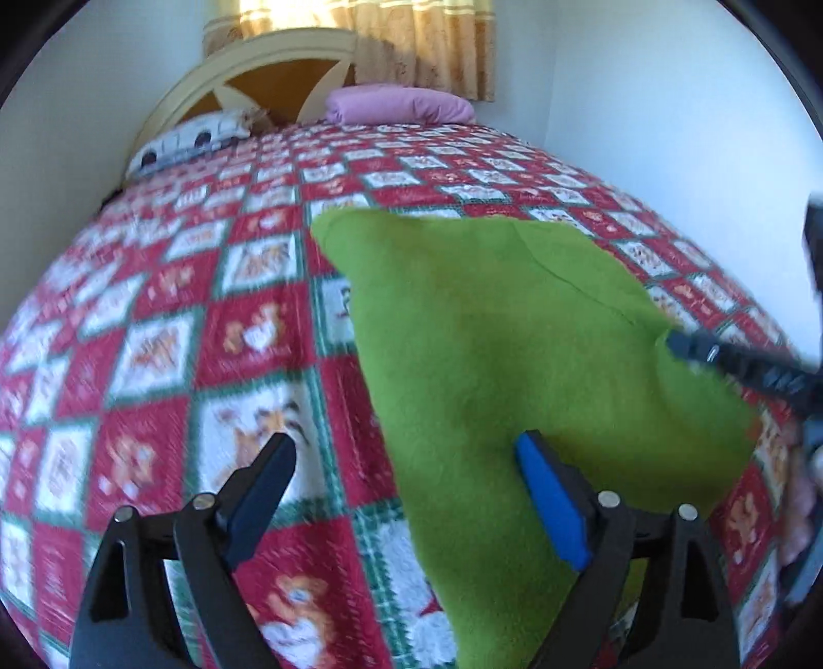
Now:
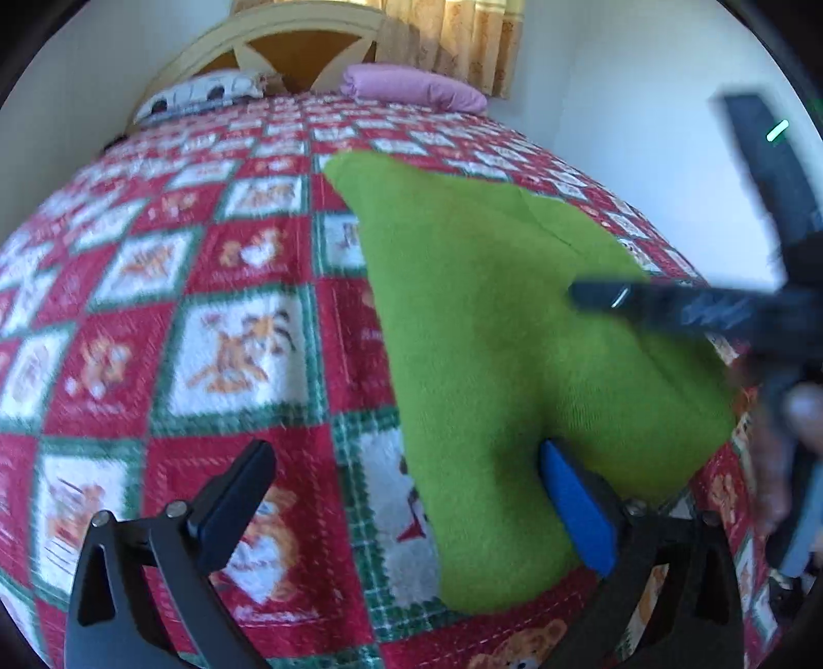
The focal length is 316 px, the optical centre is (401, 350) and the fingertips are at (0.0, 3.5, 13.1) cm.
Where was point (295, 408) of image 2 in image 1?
[316, 502]
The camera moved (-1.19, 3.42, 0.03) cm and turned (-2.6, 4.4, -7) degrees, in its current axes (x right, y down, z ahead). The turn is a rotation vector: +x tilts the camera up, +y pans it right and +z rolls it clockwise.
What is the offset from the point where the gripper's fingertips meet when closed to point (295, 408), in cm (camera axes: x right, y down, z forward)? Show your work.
Same point in image 1: (316, 502)
Lens distortion: too large to triangulate
Depth ~ 12.8 cm
Right of the camera ~ -4.5 cm
Down from the camera ~ 2.4 cm
From the fingertips = (right, down, depth) - fingertips = (-4.5, 2.4, 12.8) - (0.0, 3.5, 13.1) = (-4.5, -1.1, -0.3) cm
If I closed now, would that point be between the fingertips? maybe
